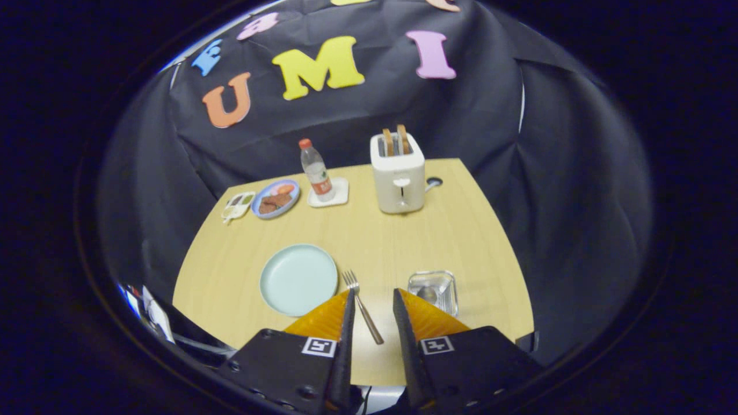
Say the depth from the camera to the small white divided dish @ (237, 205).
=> 65.5 centimeters
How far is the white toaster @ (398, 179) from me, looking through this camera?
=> 42.4 centimeters
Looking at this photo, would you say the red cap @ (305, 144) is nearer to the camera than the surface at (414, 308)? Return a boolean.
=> false
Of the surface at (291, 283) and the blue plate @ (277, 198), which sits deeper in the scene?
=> the blue plate @ (277, 198)
